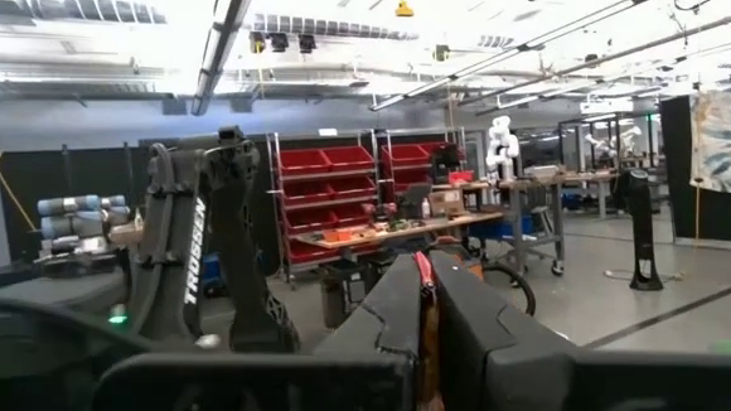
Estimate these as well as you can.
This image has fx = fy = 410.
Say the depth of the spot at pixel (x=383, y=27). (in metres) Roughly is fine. 4.3 meters
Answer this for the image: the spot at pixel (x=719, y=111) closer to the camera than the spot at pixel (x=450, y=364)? no
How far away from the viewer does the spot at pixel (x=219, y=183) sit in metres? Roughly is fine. 0.4 meters
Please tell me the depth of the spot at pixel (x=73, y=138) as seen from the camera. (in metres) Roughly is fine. 4.1 meters
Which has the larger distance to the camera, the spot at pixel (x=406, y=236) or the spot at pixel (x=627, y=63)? the spot at pixel (x=627, y=63)
